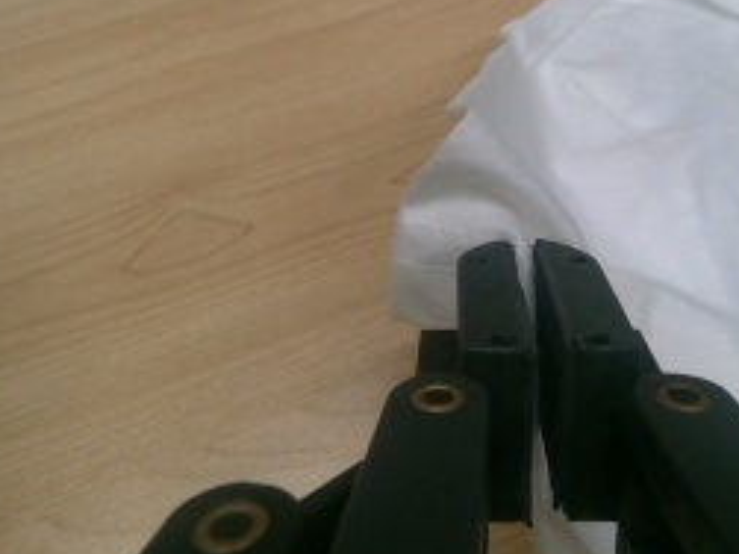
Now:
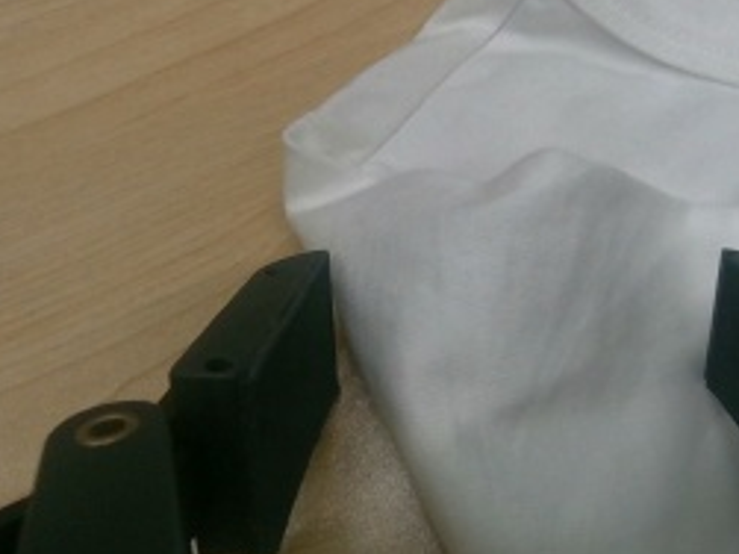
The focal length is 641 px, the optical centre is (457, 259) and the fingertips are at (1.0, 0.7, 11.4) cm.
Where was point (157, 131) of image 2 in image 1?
[404, 35]
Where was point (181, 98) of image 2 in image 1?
[416, 18]
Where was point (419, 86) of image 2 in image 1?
[575, 16]
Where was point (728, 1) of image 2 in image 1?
out of view
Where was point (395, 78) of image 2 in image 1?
[565, 7]
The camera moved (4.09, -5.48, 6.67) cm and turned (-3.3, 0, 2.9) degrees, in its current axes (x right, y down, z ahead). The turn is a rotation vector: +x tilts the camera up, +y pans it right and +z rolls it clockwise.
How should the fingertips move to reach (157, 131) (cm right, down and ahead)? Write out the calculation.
In image 1: (404, 35)
Lens distortion: small
With the camera's turn undone = (404, 35) rotated by (3.3, 0, -2.9) degrees = (390, -4)
Parallax in x = 390 - 157 = 233 px
Pixels from centre = 390 - 457 = -67 px
Depth = (focal length * move right - pixels from centre * move ahead) / parallax = (641 * 4.09 - (-67) * 6.67) / 233 = (2621.69 - (-446.89)) / 233 = 3068.58 / 233 = 13.2 cm
Right of the camera = (x - centre x) * depth / focal length = (157 - 457) * 13.2 / 641 = -6.2 cm
Down from the camera = (y - centre y) * depth / focal length = (131 - 259) * 13.2 / 641 = -2.6 cm
Offset = (right, down, depth) - fingertips = (-6.2, -2.6, 13.2) - (1.0, 0.7, 11.4) = (-7.2, -3.3, 1.8) cm
Would closing now pinch that exact spot? no
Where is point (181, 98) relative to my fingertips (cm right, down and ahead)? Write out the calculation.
In image 1: (416, 18)
Lens distortion: small
With the camera's turn undone = (416, 18) rotated by (3.3, 0, -2.9) degrees = (402, -23)
Parallax in x = 402 - 181 = 221 px
Pixels from centre = 402 - 457 = -55 px
Depth = (focal length * move right - pixels from centre * move ahead) / parallax = (641 * 4.09 - (-55) * 6.67) / 221 = (2621.69 - (-366.85)) / 221 = 2988.54 / 221 = 13.5 cm
Right of the camera = (x - centre x) * depth / focal length = (181 - 457) * 13.5 / 641 = -5.8 cm
Down from the camera = (y - centre y) * depth / focal length = (98 - 259) * 13.5 / 641 = -3.4 cm
Offset = (right, down, depth) - fingertips = (-5.8, -3.4, 13.5) - (1.0, 0.7, 11.4) = (-6.8, -4.1, 2.1) cm
Would closing now pinch that exact spot? no
